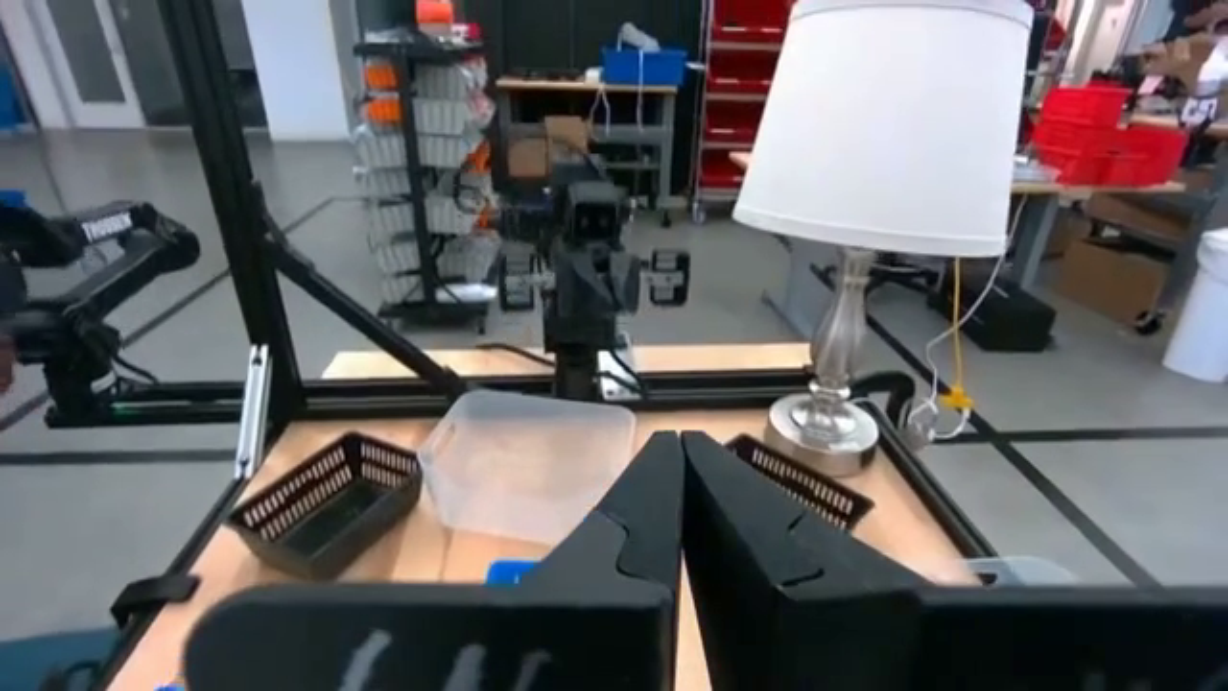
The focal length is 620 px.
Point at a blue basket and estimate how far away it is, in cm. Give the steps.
Position in the image: (620, 58)
Opposite edges: (603, 67), (684, 67)
Apparent span = 684 - 603 = 81 px
Physical span: about 51.0 cm
Depth = focal length * physical span / apparent span = 620 * 51.0 / 81 = 390.4 cm
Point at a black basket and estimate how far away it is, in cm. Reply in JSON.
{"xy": [309, 524], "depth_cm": 60.3}
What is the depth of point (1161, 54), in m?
2.865
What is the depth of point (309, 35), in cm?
461.9
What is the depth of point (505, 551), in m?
0.579
